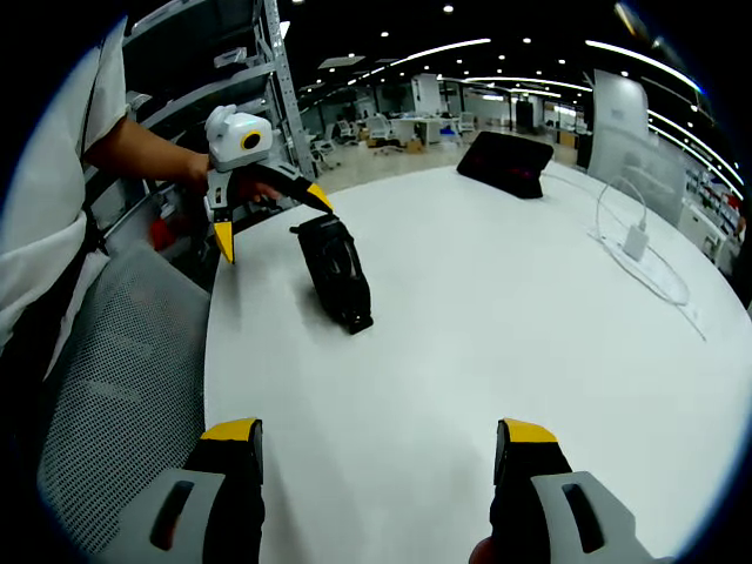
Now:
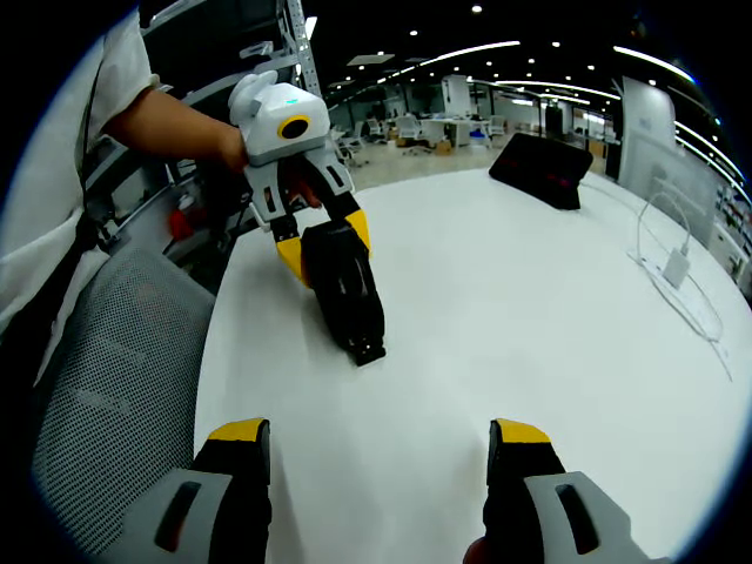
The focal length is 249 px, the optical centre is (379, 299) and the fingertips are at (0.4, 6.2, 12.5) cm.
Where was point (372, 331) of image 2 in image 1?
[361, 305]
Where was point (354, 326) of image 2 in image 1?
[345, 299]
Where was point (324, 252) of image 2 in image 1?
[318, 240]
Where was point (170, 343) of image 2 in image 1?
[175, 336]
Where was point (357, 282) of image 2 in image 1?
[347, 264]
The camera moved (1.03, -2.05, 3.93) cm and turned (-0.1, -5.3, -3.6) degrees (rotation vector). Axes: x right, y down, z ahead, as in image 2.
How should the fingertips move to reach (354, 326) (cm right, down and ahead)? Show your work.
In image 1: (345, 299)
Lens distortion: small
Corrected for the turn = (345, 299) rotated by (0.1, 5.3, 3.6) degrees = (368, 297)
Shift in y = 297 − 326 = -29 px
Pixels from centre = 297 − 299 = -2 px
Depth = (focal length × move down − pixels from centre × move ahead) / shift = (249 × (-2.05) − (-2) × 3.93) / (-29) = (-510.45 − (-7.86)) / (-29) = -502.59 / (-29) = 17.3 cm
Right of the camera = (x − centre x) × depth / focal length = (354 − 379) × 17.3 / 249 = -1.7 cm
Down from the camera = (y − centre y) × depth / focal length = (326 − 299) × 17.3 / 249 = 1.9 cm
From the fingertips = (right, down, depth) − fingertips = (-1.7, 1.9, 17.3) − (0.4, 6.2, 12.5) = (-2.1, -4.3, 4.8) cm
If I closed now, would that point be between the fingertips? no
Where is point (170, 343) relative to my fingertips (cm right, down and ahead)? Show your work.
In image 1: (175, 336)
Lens distortion: too large to triangulate
Estimated depth ≈ 20.4 cm
Right of the camera ≈ -23.5 cm
Down from the camera ≈ 5.0 cm
From the fingertips = (right, down, depth) − fingertips = (-23.5, 5.0, 20.4) − (0.4, 6.2, 12.5) = (-23.9, -1.2, 7.9) cm
If I closed now, would that point be between the fingertips? no
